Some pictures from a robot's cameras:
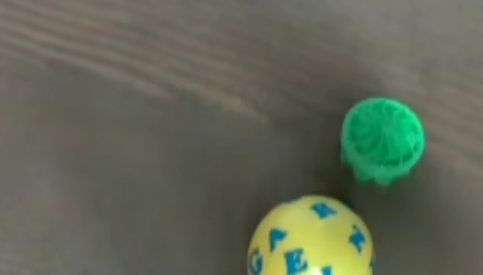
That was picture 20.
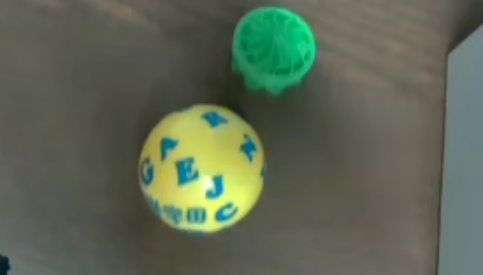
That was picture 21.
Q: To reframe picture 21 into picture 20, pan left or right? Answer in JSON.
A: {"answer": "left"}
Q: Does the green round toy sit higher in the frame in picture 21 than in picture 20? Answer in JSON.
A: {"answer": "yes"}
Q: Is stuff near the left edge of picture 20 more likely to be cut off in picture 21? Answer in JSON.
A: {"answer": "yes"}
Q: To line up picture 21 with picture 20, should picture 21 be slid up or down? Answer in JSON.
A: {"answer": "down"}
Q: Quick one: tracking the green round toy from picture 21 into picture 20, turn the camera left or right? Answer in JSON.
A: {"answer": "right"}
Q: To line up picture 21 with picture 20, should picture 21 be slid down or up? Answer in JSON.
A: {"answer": "down"}
